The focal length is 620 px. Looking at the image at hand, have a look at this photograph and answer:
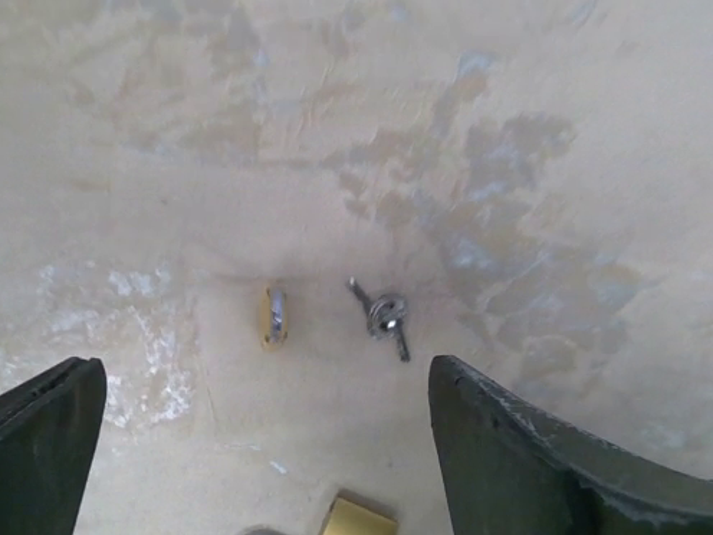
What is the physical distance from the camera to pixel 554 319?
0.321m

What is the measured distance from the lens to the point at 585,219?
1.082 feet

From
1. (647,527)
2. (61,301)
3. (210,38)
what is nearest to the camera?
(647,527)

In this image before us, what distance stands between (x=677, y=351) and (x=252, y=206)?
0.228 metres

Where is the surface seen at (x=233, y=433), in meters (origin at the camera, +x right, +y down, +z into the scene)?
(-0.059, 0.079, 0.289)

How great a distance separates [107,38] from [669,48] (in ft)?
0.977

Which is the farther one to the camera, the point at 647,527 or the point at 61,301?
the point at 61,301

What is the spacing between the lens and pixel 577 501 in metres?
0.075

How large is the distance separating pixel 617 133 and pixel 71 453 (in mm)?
311

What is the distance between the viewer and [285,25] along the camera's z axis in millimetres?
315

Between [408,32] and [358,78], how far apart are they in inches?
1.47

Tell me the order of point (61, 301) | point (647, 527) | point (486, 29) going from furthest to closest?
point (486, 29) > point (61, 301) > point (647, 527)

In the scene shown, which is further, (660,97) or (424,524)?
(660,97)

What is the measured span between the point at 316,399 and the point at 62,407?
0.622ft

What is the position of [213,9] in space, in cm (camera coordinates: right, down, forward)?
(-7.4, -13.2, 31.0)

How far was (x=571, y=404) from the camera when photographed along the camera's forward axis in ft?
1.042

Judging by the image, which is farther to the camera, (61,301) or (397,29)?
(397,29)

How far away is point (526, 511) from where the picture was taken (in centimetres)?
9.0

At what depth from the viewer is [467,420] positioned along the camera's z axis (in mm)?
119

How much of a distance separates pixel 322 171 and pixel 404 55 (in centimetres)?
7.6

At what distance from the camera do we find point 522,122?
0.330 m

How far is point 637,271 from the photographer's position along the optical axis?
0.331 m

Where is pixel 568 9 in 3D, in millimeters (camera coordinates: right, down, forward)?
(113, -138, 342)
